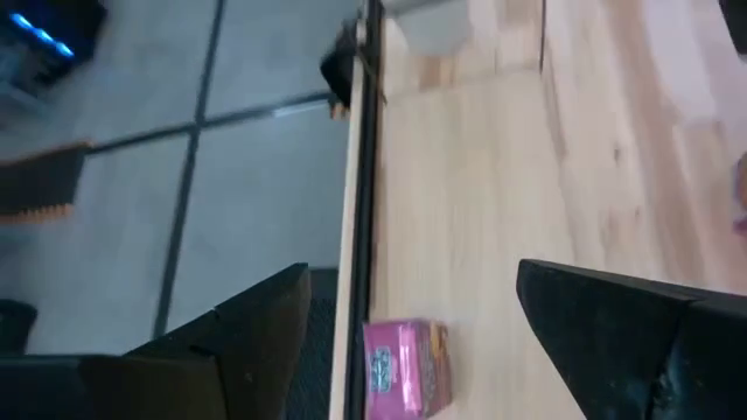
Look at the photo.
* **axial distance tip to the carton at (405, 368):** 0.131 metres.
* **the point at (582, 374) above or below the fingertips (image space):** Below.
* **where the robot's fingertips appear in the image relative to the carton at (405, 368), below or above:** Above.
